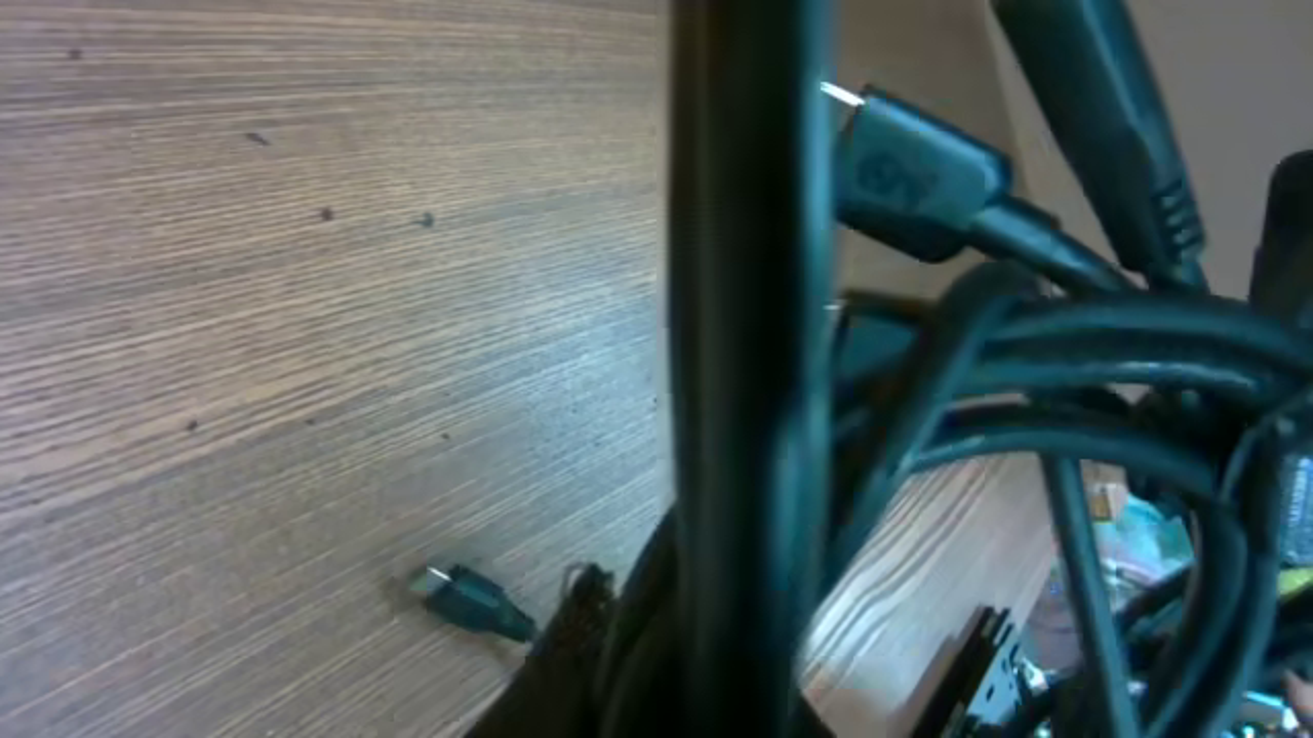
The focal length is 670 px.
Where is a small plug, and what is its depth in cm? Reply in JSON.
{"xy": [466, 601], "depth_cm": 25.4}
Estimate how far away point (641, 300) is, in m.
0.340
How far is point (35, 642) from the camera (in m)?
0.176
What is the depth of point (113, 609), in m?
0.187
